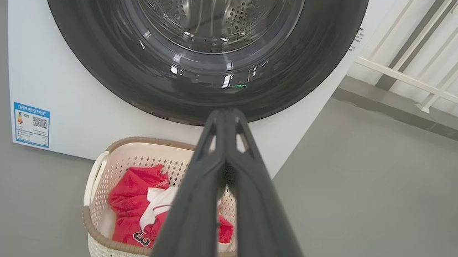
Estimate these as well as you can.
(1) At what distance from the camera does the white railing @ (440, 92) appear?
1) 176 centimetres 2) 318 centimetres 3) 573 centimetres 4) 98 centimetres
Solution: 1
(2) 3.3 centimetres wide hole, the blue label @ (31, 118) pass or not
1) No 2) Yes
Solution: 1
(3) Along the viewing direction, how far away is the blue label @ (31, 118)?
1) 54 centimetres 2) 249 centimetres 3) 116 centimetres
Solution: 1
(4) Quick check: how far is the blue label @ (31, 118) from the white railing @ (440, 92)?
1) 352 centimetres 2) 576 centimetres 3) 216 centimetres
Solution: 3
